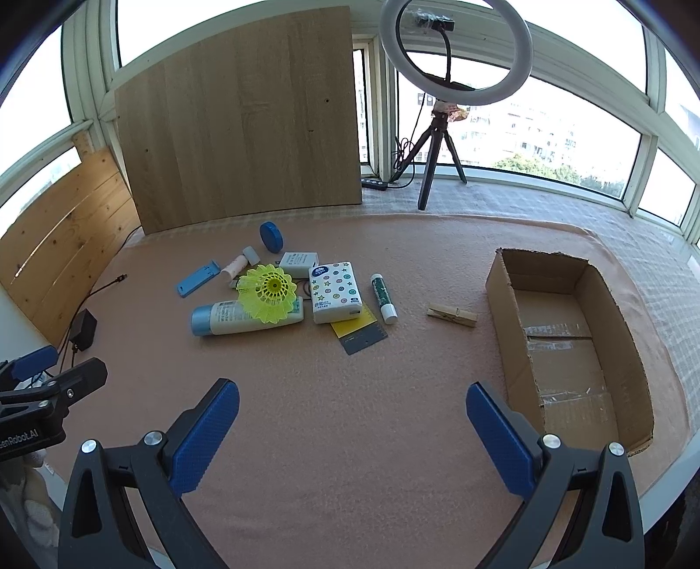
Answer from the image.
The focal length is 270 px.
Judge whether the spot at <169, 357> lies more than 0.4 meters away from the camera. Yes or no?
no
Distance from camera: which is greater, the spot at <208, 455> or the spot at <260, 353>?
the spot at <260, 353>
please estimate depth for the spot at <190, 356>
0.292 meters
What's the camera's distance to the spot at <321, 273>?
0.324 meters
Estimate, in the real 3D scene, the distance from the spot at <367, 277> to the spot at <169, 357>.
0.289 meters
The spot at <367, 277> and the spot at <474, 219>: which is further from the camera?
the spot at <474, 219>
